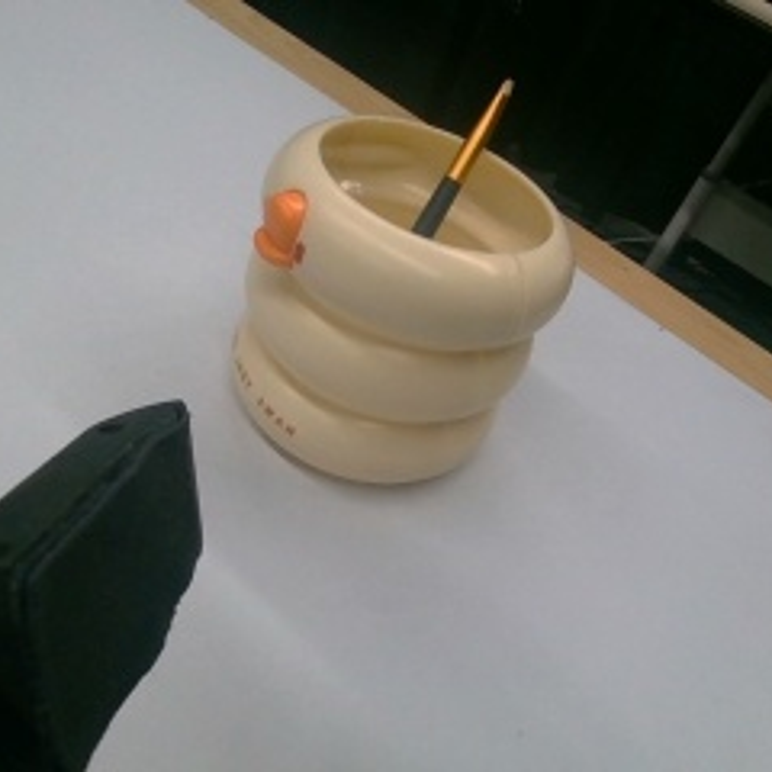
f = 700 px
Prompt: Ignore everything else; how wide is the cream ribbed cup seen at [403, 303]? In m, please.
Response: 0.091 meters.

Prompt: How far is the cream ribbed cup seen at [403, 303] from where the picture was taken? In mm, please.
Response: 194 millimeters.

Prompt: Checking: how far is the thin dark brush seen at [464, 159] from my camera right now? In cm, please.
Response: 24.4 centimeters.

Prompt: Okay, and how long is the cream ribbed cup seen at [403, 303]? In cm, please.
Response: 12.9 centimeters.

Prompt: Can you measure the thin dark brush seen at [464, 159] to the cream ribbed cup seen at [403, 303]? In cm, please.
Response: 7.8 centimeters.

